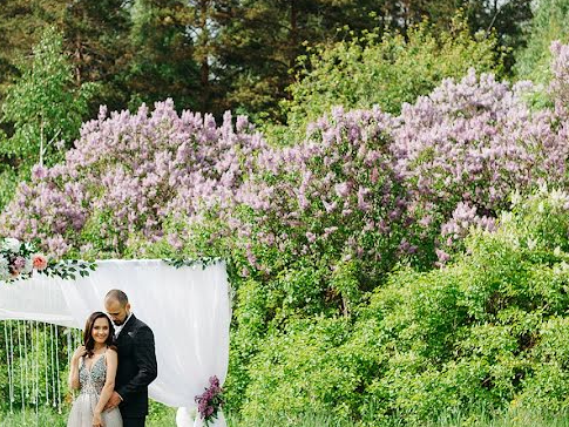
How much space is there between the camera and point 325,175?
10.1 metres

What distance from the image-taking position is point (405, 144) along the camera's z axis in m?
11.1

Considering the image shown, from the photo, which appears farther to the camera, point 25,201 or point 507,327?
point 25,201

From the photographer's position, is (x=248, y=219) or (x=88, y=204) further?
(x=88, y=204)

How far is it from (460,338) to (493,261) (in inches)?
29.8

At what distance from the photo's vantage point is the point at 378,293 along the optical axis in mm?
9817

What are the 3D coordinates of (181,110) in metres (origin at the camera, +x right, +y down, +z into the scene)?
(-2.29, -2.28, 22.74)

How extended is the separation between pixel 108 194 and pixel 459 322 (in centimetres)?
445

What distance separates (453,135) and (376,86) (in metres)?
5.36

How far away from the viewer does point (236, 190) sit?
1095 centimetres

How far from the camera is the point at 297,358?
9.36 meters

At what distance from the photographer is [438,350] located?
30.3ft

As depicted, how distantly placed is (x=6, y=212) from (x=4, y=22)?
42.1ft

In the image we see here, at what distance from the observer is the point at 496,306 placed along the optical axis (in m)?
9.40

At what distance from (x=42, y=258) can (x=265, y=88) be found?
15.7 metres

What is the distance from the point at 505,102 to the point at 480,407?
451 cm

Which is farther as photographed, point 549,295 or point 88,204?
point 88,204

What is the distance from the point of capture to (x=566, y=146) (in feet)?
34.7

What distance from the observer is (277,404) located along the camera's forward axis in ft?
30.0

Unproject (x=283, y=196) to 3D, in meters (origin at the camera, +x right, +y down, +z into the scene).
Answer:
(-0.01, -0.17, 10.18)

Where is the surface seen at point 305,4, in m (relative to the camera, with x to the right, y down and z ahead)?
(0.50, -4.98, 24.45)

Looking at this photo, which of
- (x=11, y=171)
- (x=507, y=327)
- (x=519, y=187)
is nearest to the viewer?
(x=507, y=327)

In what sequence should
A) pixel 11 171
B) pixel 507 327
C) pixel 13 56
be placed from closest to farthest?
1. pixel 507 327
2. pixel 11 171
3. pixel 13 56
